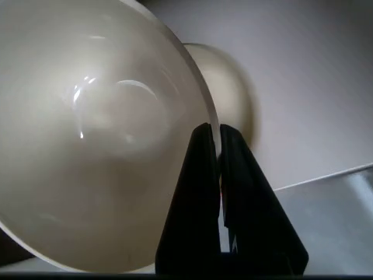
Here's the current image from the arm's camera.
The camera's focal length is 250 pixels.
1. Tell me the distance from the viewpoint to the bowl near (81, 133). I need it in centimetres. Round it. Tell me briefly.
In camera coordinates, the bowl near (81, 133) has a depth of 20 cm.
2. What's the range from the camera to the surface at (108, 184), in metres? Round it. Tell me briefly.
From the viewpoint of this photo, the surface at (108, 184) is 0.19 m away.
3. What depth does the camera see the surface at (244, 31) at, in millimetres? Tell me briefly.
Relative to the camera, the surface at (244, 31) sits at a depth of 232 mm.
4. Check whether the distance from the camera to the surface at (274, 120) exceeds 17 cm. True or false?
True
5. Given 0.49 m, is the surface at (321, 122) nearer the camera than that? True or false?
True
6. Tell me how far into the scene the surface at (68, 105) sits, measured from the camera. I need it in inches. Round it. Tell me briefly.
The camera sees the surface at (68, 105) at a depth of 7 in.
